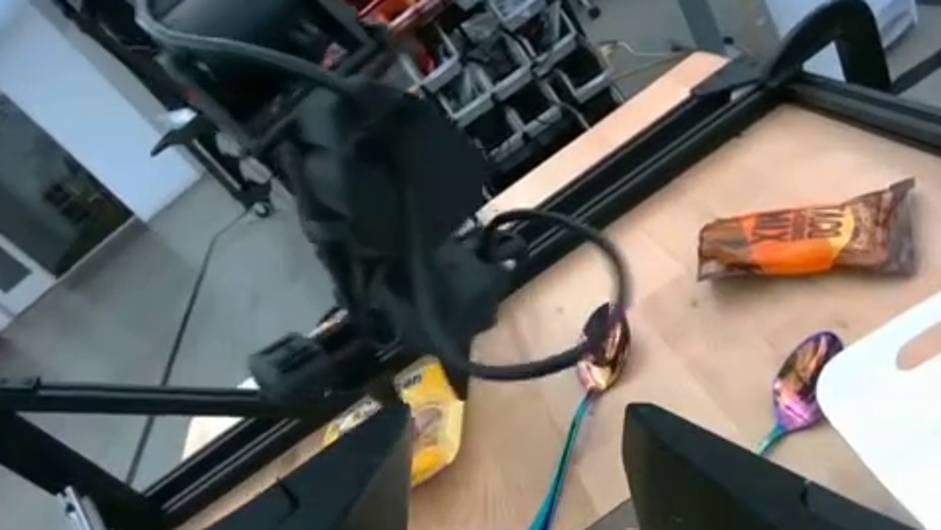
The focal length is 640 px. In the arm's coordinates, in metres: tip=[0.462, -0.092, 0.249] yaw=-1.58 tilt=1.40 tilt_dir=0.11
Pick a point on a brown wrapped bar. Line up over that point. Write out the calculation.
Brown wrapped bar: at (801, 240)
Going straight down, the gripper lands: below the image
Error right in the image ≈ 0.114 m
Error up in the image ≈ 0.278 m
Image right, in the arm's axes = (cos(yaw), sin(yaw)) = (cos(-1.58), sin(-1.58)) = (-0.009, -1.000)
Image up, in the arm's axes = (-sin(yaw), cos(yaw)) = (1.000, -0.009)
Move = error right × image right + error up × image up = 0.114 × (-0.009, -1.000) + 0.278 × (1.000, -0.009) = (0.277, -0.117) m
New position = tip + move = (0.462, -0.092) + (0.277, -0.117) = (0.739, -0.209) m
Distance to move = √(0.277² + (-0.117)²) = 0.301 m
Lined up to begin with (within 0.02 m)? 0.301 ≥ 0.02, so no
